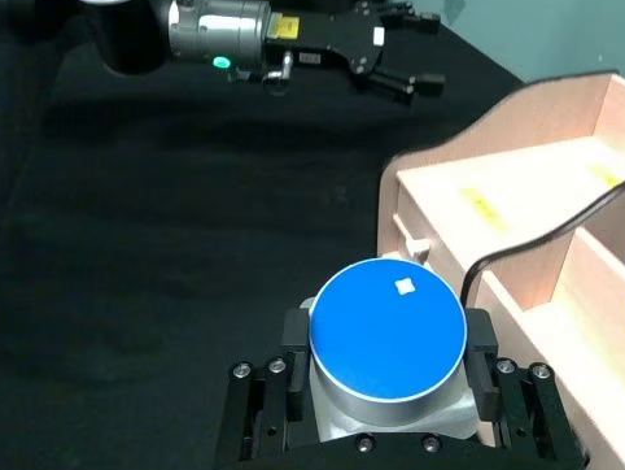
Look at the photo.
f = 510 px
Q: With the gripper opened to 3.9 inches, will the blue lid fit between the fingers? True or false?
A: True
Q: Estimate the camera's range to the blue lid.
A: Close to 5.7 inches.
